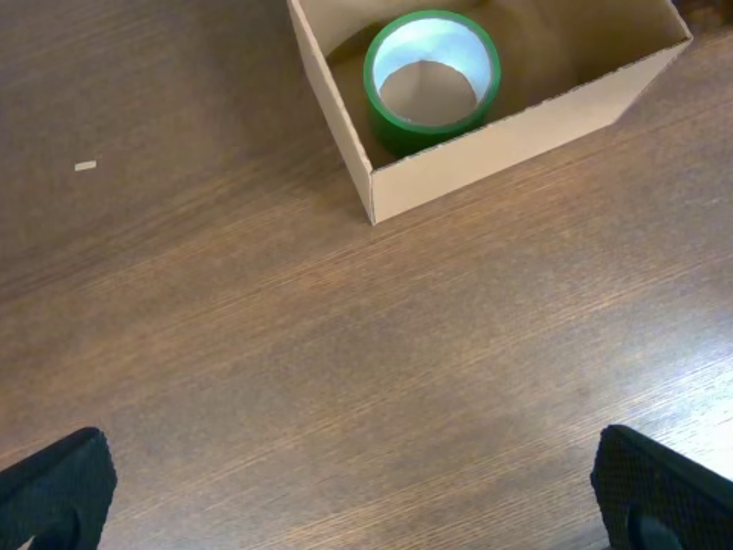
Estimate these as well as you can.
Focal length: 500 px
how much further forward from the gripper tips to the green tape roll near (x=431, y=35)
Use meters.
Around 0.31 meters forward.
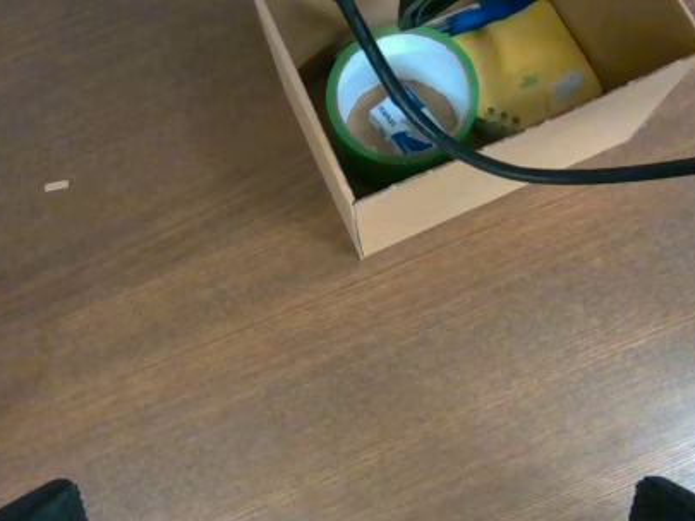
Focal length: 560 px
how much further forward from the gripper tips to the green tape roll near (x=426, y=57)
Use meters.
Around 0.31 meters forward.
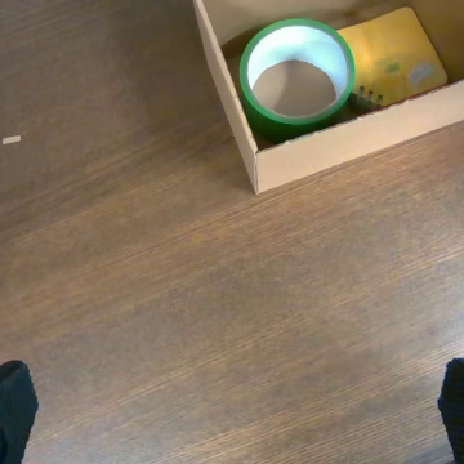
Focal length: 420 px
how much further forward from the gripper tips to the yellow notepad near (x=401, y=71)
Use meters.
Around 0.31 meters forward.
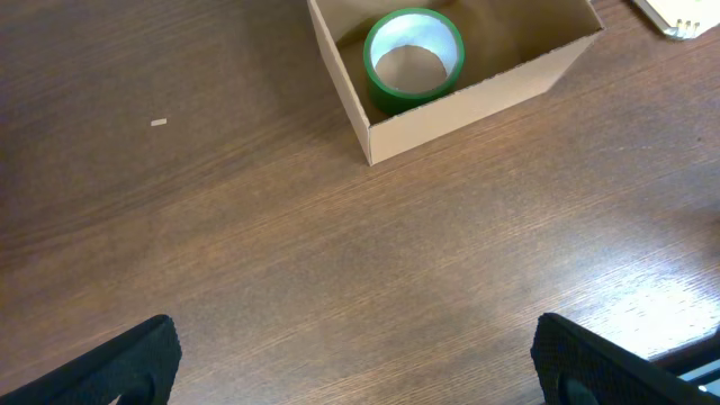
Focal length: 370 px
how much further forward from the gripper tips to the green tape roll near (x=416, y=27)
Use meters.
Around 0.32 meters forward.
